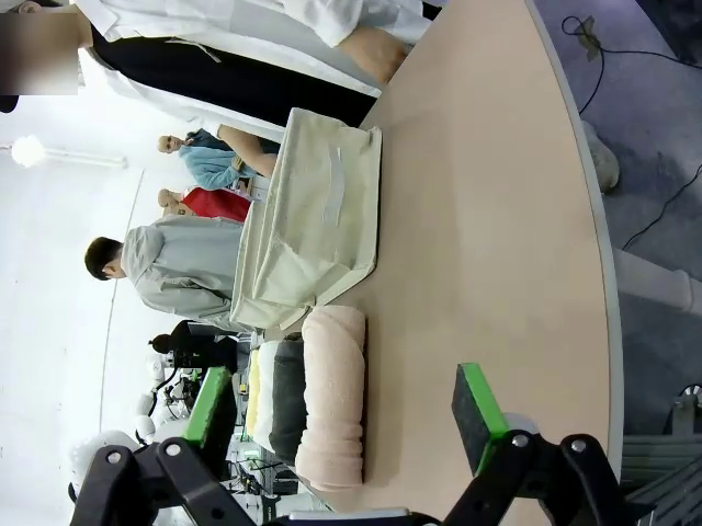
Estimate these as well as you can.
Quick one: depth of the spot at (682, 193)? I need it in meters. 0.811 m
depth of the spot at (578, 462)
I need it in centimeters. 7.8 cm
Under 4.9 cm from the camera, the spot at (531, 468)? no
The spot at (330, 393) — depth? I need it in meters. 0.426 m
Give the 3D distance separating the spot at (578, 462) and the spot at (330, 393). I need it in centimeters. 36.8 cm
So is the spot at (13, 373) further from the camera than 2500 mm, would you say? yes
